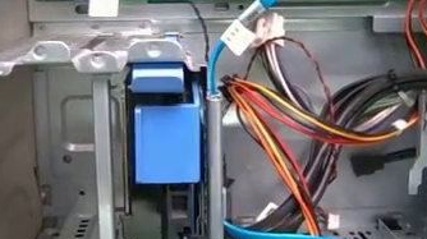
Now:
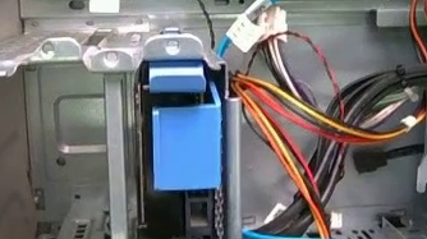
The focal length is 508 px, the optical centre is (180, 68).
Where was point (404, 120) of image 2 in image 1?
[395, 124]
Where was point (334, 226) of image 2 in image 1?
[331, 227]
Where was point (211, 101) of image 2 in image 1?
[191, 101]
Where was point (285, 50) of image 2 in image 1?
[282, 54]
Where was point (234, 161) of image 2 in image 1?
[215, 158]
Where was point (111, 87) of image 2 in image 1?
[98, 87]
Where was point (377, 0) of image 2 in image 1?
[374, 7]
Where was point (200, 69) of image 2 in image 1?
[179, 71]
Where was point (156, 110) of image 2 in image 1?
[138, 109]
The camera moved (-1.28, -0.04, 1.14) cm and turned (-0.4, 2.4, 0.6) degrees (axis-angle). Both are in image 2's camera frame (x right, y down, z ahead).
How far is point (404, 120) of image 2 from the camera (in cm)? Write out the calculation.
Match in image 1: (395, 124)
Lens distortion: small
With the camera's turn undone = (395, 124) rotated by (0.4, -2.4, -0.6) degrees = (371, 117)
Disparity in x = 371 − 404 = -33 px
Pixels from centre = 371 − 180 = 191 px
Depth = (focal length × move right − pixels from centre × move ahead) ÷ disparity = (508 × (-1.28) − 191 × 1.14) ÷ (-33) = (-650.24 − 217.74) ÷ (-33) = -867.98 ÷ (-33) = 26.3 cm
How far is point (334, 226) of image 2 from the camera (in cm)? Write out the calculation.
Match in image 1: (331, 227)
Lens distortion: small
With the camera's turn undone = (331, 227) rotated by (0.4, -2.4, -0.6) degrees = (309, 220)
Disparity in x = 309 − 334 = -25 px
Pixels from centre = 309 − 180 = 129 px
Depth = (focal length × move right − pixels from centre × move ahead) ÷ disparity = (508 × (-1.28) − 129 × 1.14) ÷ (-25) = (-650.24 − 147.06) ÷ (-25) = -797.3 ÷ (-25) = 31.9 cm
